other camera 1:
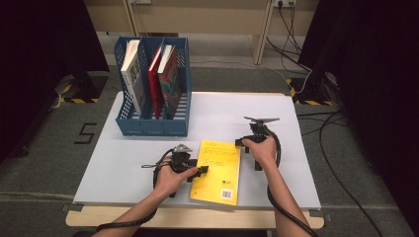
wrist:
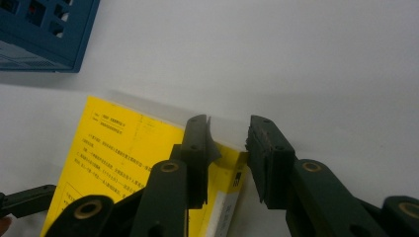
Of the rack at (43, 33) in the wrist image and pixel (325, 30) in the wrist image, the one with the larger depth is the rack at (43, 33) in the wrist image.
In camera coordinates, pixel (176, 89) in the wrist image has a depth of 6 in.
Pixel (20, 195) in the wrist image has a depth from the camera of 7 in.
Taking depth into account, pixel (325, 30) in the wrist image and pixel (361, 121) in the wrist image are 2 in apart.
